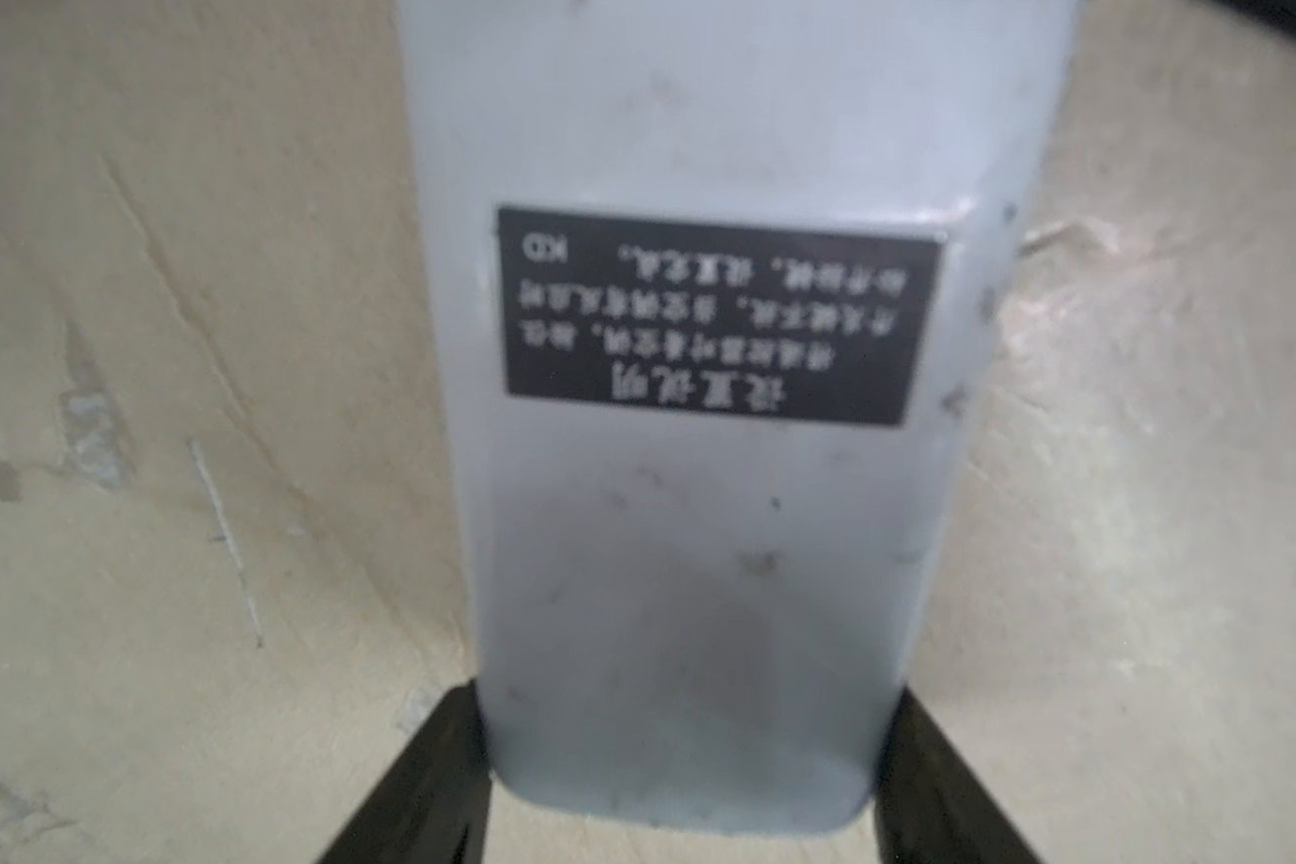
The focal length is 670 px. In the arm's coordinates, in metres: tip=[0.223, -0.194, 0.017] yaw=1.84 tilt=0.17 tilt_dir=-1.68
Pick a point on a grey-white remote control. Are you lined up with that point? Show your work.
Grey-white remote control: pixel (718, 487)
Where the gripper would land: (667, 725)
Error right in the image ~ 0.006 m
Error up in the image ~ 0.046 m
Image right, in the arm's axes = (cos(yaw), sin(yaw)) = (cos(1.84), sin(1.84)) = (-0.266, 0.964)
Image up, in the arm's axes = (-sin(yaw), cos(yaw)) = (-0.964, -0.266)
Move = error right * image right + error up * image up = 0.006 * (-0.266, 0.964) + 0.046 * (-0.964, -0.266) = (-0.046, -0.006) m
New position = tip + move = (0.223, -0.194) + (-0.046, -0.006) = (0.177, -0.200) m
Distance to move = sqrt((-0.046)**2 + (-0.006)**2) = 0.046 m
Lined up (within 0.02 m)? 0.046 >= 0.02, so no
